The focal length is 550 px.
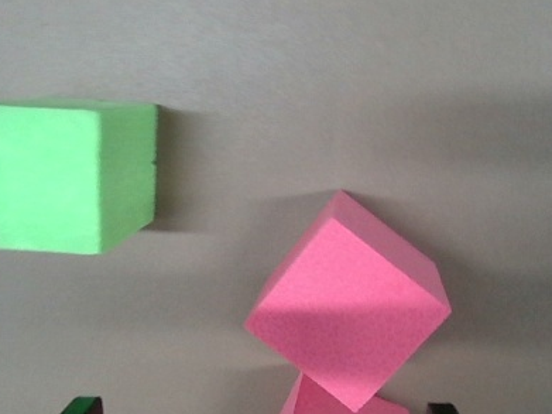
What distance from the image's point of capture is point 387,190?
0.26 metres

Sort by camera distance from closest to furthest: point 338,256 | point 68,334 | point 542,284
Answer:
point 338,256
point 542,284
point 68,334

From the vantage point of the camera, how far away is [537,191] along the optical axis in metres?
0.25

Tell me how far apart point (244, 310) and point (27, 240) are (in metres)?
0.11

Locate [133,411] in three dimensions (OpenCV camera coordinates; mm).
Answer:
(-81, 117, 312)

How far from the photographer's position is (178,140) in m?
0.27

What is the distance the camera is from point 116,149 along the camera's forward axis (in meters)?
0.23

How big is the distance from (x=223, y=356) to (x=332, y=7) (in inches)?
7.25

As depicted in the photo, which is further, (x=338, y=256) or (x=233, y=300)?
(x=233, y=300)

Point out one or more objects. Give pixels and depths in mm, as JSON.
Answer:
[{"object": "green cube", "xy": [60, 175], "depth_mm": 222}]

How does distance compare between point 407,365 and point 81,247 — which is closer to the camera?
point 81,247

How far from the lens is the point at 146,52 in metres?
0.27

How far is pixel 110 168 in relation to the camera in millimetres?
229

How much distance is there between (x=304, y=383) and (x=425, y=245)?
3.55 inches

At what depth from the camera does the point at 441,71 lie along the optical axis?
0.24 meters

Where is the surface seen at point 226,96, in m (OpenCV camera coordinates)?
(-0.023, -0.052, 0.263)

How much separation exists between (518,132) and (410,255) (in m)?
0.07

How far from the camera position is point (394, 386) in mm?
281
